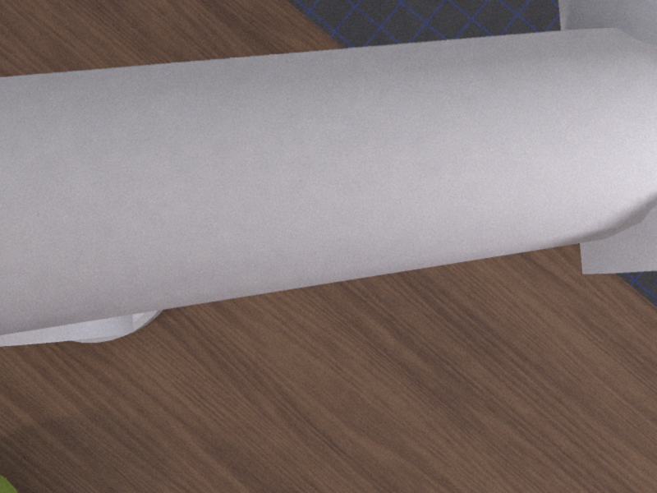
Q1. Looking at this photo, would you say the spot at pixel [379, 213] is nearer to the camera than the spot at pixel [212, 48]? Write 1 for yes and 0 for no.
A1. 1

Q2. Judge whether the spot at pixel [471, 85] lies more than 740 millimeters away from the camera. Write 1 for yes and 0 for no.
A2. 0

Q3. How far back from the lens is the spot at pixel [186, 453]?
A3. 780 millimeters

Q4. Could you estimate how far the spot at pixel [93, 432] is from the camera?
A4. 780 millimeters

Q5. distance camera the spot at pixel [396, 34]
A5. 1405 millimeters

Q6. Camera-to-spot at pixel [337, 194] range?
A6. 308 millimeters

